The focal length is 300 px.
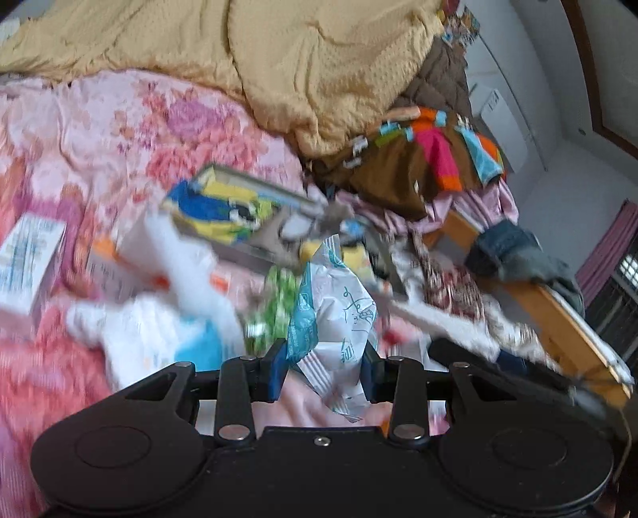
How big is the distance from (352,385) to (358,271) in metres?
0.260

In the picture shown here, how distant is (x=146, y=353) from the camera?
6.10 inches

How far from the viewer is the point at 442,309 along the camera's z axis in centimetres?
45.2

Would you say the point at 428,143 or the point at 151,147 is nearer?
the point at 151,147

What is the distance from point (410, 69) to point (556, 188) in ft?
8.270

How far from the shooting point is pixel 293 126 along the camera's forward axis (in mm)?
660

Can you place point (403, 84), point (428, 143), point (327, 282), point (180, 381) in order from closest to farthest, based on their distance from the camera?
point (180, 381) → point (327, 282) → point (428, 143) → point (403, 84)

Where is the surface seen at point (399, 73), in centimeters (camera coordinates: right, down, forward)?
(21.9, -57.3, 68.8)

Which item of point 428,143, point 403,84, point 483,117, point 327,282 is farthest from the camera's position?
point 483,117

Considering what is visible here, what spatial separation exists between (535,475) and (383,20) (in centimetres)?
118.3

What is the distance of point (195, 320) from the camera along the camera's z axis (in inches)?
7.71

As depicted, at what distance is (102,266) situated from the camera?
0.608 feet

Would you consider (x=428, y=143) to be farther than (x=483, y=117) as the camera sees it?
No

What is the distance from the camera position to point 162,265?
0.572 feet

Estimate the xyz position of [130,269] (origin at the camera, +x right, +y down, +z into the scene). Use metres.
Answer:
(-0.144, -0.003, 0.192)

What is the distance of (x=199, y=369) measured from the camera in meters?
0.188

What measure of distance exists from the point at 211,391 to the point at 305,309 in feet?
0.203

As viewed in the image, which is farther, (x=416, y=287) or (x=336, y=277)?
(x=416, y=287)

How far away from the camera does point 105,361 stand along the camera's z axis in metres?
0.145

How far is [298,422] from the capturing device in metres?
0.218

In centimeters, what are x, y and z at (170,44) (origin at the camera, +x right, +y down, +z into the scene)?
(-36.0, -54.6, 47.7)

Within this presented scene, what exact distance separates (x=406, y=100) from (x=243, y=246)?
710 mm

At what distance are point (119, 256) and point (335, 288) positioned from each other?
168mm
